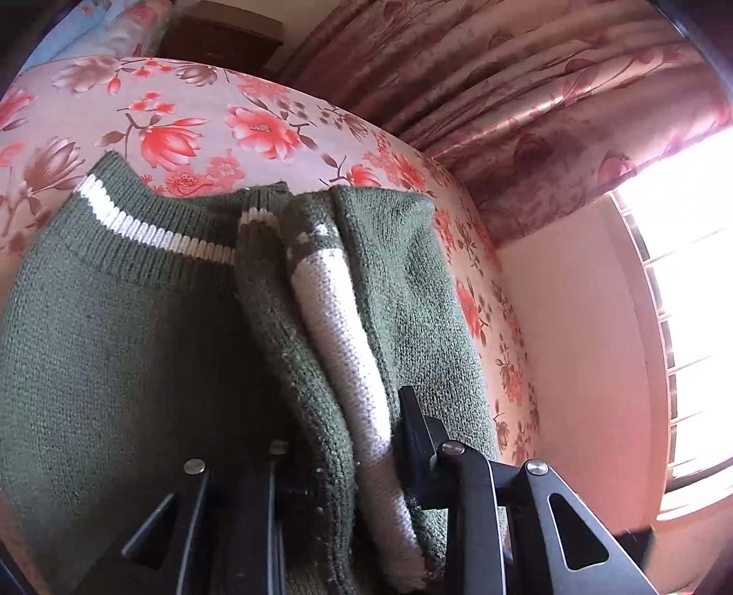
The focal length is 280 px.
Q1. Which sits closer to the camera, the point at (485, 228) or the point at (212, 321), in this frame?
A1. the point at (212, 321)

Q2. What is the depth separation between the point at (133, 426) and the point at (575, 212), the farther of the two?
A2. 33.4 cm

Q3. How far is the point at (465, 107) from where the picture was taken?
A3. 42.8 cm

Q4. Depth-wise, which is further back, the point at (331, 464) or the point at (208, 250)?
A4. the point at (208, 250)

Q5. How far would I have to move to get from the point at (331, 464) to the point at (133, 426) in a straight line?
A5. 8.6 cm

